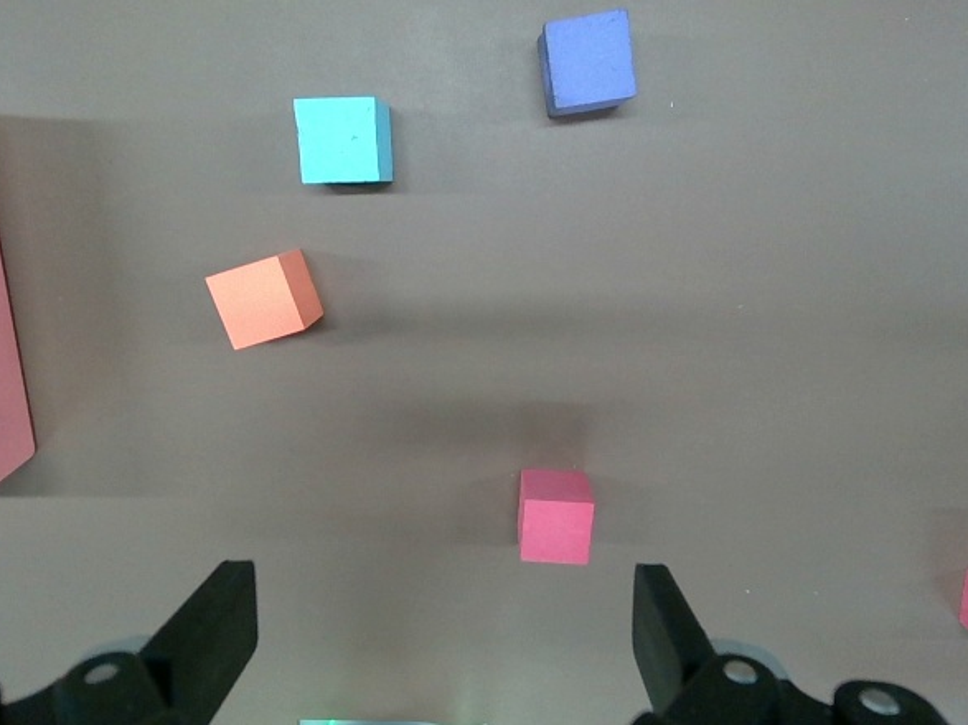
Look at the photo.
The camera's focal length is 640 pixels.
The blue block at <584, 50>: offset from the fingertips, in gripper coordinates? Right by 77 mm, up by 237 mm and forward by 301 mm.
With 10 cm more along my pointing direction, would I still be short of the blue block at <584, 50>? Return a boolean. True
